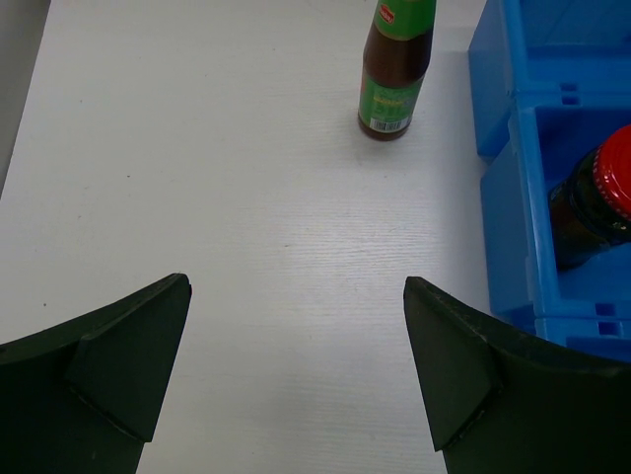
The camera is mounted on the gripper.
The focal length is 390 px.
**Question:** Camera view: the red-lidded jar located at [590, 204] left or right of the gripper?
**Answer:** That's right.

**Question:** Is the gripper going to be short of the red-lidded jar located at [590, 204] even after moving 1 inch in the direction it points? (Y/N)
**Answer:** Y.

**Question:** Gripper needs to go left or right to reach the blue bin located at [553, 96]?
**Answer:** Pretty sure it's right.

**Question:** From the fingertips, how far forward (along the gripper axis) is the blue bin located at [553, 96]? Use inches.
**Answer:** Approx. 6.4 inches.

